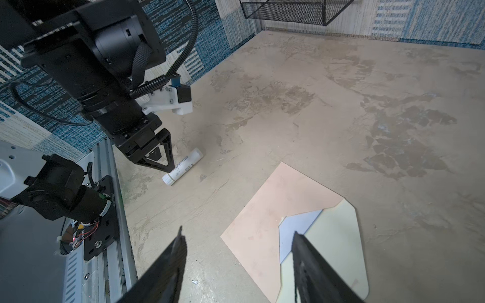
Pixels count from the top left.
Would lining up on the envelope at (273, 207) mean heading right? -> yes
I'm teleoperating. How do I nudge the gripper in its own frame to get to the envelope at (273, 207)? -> right by 2.2 in, then down by 4.5 in, then forward by 5.6 in
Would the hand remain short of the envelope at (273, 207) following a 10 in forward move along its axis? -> no
